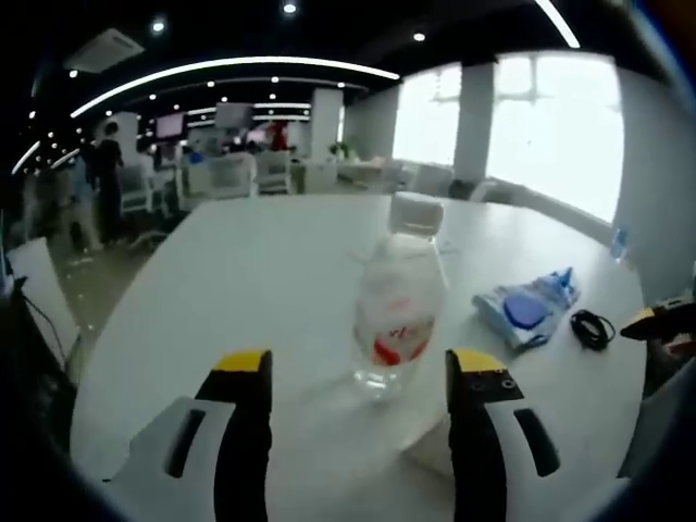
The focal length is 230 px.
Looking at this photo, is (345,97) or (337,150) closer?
(337,150)

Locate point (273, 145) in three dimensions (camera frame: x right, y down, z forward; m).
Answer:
(-2.047, -2.685, 4.909)

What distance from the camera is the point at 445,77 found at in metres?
2.69

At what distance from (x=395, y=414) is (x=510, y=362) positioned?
0.17m

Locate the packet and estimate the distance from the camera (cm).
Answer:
[526,308], 29.8 cm

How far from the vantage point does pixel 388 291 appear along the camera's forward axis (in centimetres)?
13.0

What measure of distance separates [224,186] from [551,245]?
253.4 centimetres

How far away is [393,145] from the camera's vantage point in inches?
168.68

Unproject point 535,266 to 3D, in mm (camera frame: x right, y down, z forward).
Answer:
(483, 31, 490)

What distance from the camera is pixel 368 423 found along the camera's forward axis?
0.527ft

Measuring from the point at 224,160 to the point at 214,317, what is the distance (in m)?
2.18

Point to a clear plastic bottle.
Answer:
[395,308]

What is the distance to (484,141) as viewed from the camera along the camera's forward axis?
2385mm

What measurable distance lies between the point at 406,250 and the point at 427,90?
14.055 feet

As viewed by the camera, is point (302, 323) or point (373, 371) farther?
point (302, 323)

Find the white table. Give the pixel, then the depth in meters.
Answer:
(250, 271), 0.366 meters

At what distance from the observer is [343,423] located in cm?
15.9

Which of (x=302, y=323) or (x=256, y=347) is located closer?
(x=256, y=347)

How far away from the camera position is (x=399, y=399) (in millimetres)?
185

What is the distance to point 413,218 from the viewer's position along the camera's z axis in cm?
11.9
